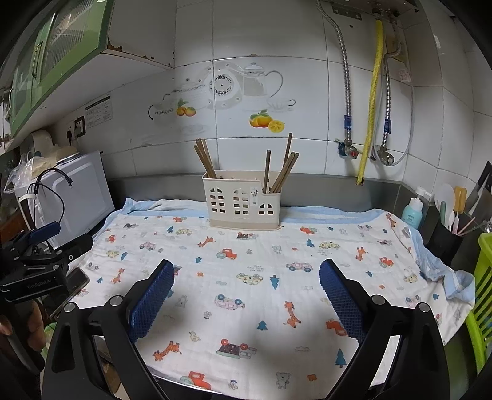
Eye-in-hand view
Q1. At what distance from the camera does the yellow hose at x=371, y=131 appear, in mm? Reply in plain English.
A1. The camera sees the yellow hose at x=371, y=131 at a depth of 433 mm.

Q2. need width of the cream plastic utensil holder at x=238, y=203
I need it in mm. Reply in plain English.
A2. Width-wise, the cream plastic utensil holder at x=238, y=203 comes in at 187 mm.

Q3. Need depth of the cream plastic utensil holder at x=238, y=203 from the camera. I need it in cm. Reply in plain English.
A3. In this image, the depth of the cream plastic utensil holder at x=238, y=203 is roughly 46.9 cm.

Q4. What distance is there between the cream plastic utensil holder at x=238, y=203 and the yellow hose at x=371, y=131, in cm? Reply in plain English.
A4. The direct distance between the cream plastic utensil holder at x=238, y=203 and the yellow hose at x=371, y=131 works out to 44.7 cm.

